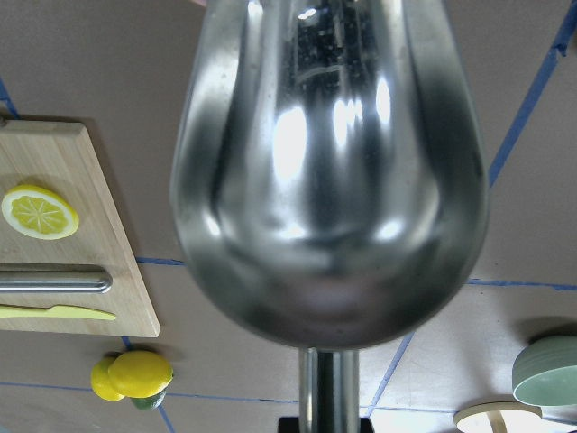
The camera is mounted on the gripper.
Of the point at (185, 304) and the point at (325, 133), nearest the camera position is the point at (325, 133).
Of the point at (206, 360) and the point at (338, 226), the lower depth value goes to the point at (338, 226).
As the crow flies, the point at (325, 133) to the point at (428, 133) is 2.5 cm.
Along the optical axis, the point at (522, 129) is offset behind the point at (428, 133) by 22.8 cm.
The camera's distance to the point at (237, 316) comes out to 10.3 cm.
